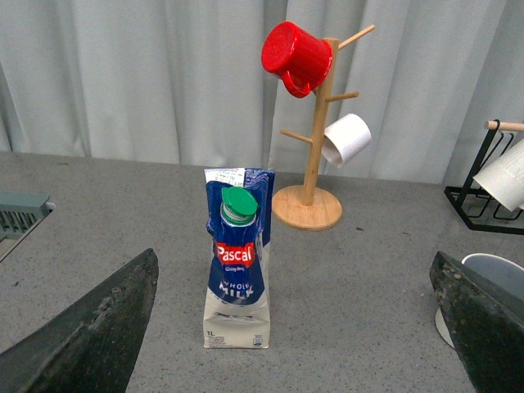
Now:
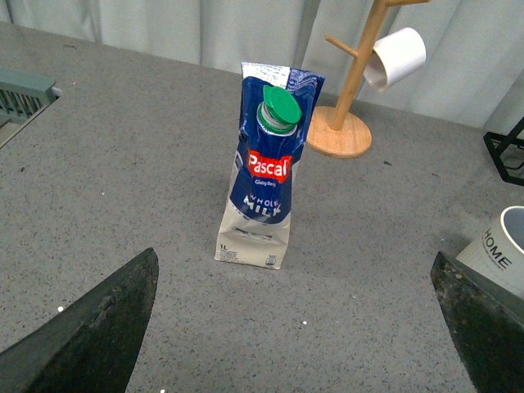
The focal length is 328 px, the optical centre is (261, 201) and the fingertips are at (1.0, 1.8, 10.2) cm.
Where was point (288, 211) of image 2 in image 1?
[262, 291]
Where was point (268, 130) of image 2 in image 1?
[231, 223]
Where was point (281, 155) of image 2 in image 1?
[245, 243]
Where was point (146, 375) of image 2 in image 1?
out of view
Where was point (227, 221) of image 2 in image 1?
[209, 308]
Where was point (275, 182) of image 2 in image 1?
[243, 266]
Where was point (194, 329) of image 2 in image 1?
out of view
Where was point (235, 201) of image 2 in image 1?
[213, 288]
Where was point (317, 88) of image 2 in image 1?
[269, 182]
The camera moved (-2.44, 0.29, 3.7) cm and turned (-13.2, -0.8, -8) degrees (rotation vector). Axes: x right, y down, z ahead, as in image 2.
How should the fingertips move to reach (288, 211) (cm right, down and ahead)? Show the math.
Same point in image 1: (262, 291)
Lens distortion: small
With the camera's turn undone = (262, 291) rotated by (13.2, 0.8, 8) degrees = (260, 213)
Parallax in x = 260 - 288 = -28 px
Pixels from centre = 260 - 261 = -1 px
Depth = (focal length × move right - pixels from centre × move ahead) / parallax = (328 × (-2.44) - (-1) × 3.7) / (-28) = (-800.32 - (-3.7)) / (-28) = -796.62 / (-28) = 28.5 cm
Right of the camera = (x - centre x) × depth / focal length = (288 - 261) × 28.5 / 328 = 2.3 cm
Down from the camera = (y - centre y) × depth / focal length = (211 - 201) × 28.5 / 328 = 0.9 cm
From the fingertips = (right, down, depth) - fingertips = (2.3, 0.9, 28.5) - (1.0, 1.8, 10.2) = (1.3, -0.9, 18.3) cm
Between the fingers? no
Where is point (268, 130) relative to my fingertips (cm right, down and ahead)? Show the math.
Same point in image 1: (231, 223)
Lens distortion: small
With the camera's turn undone = (231, 223) rotated by (13.2, 0.8, 8) degrees = (238, 143)
Parallax in x = 238 - 268 = -30 px
Pixels from centre = 238 - 261 = -23 px
Depth = (focal length × move right - pixels from centre × move ahead) / parallax = (328 × (-2.44) - (-23) × 3.7) / (-30) = (-800.32 - (-85.1)) / (-30) = -715.22 / (-30) = 23.8 cm
Right of the camera = (x - centre x) × depth / focal length = (268 - 261) × 23.8 / 328 = 0.5 cm
Down from the camera = (y - centre y) × depth / focal length = (130 - 201) × 23.8 / 328 = -5.2 cm
From the fingertips = (right, down, depth) - fingertips = (0.5, -5.2, 23.8) - (1.0, 1.8, 10.2) = (-0.5, -7.0, 13.6) cm
Between the fingers? no
